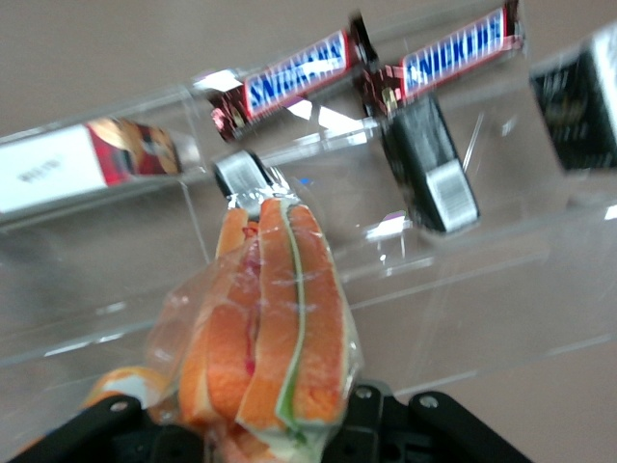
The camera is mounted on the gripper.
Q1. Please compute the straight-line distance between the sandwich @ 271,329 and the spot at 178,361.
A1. 2.8cm

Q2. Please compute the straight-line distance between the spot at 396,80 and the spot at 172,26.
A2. 20.4cm

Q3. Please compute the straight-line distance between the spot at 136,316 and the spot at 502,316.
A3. 35.2cm

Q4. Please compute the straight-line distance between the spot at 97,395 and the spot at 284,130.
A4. 24.3cm

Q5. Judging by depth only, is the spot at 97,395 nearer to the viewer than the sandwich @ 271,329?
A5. No

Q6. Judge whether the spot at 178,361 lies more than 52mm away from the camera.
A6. Yes

